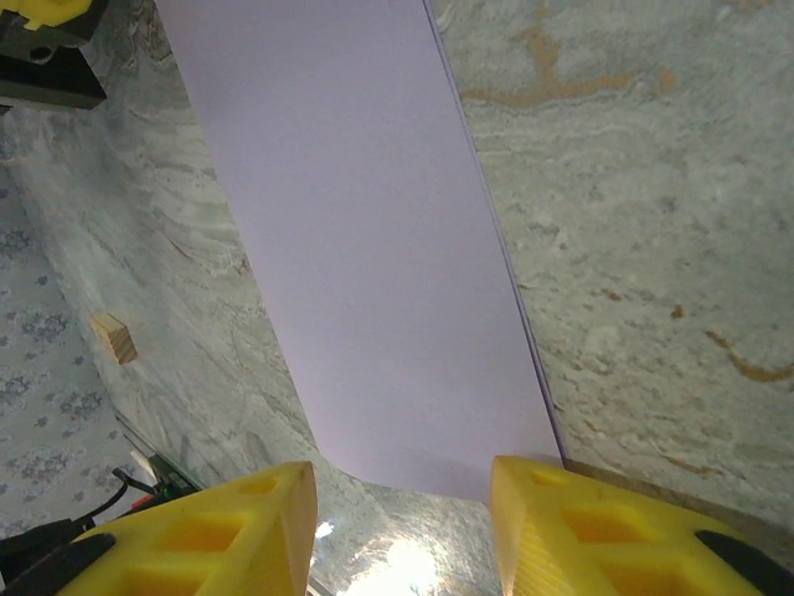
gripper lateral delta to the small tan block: Left: 8.8 inches.
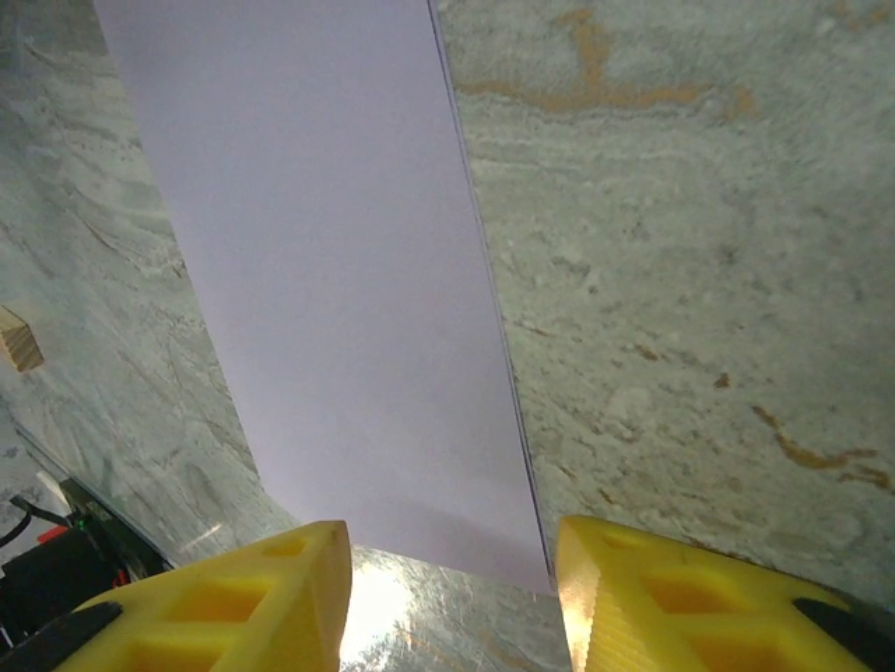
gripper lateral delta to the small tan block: Left: 10.5 inches.
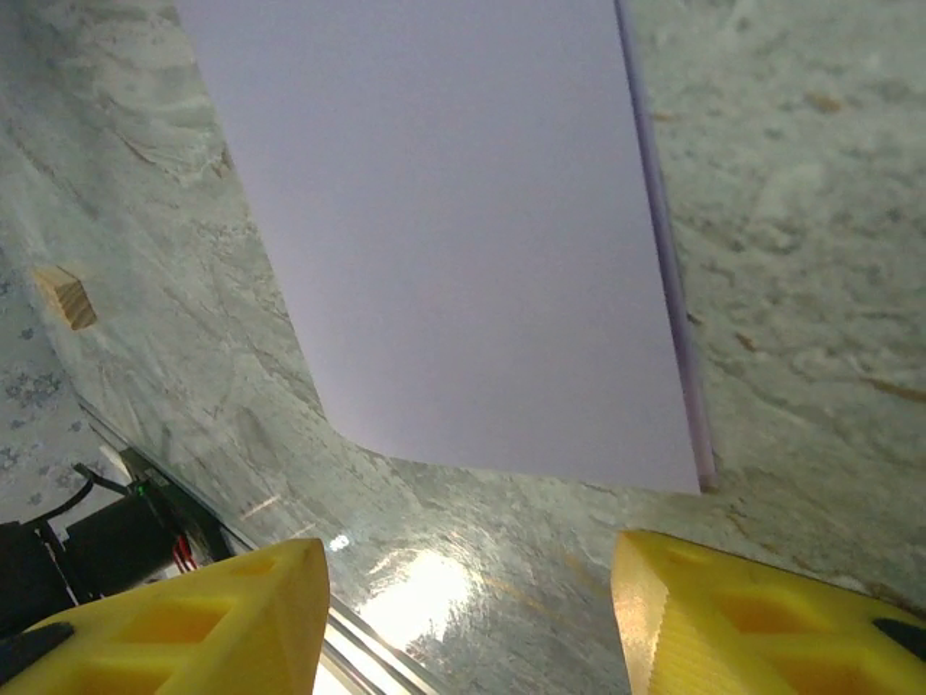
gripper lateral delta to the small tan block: Left: 9.5 inches.
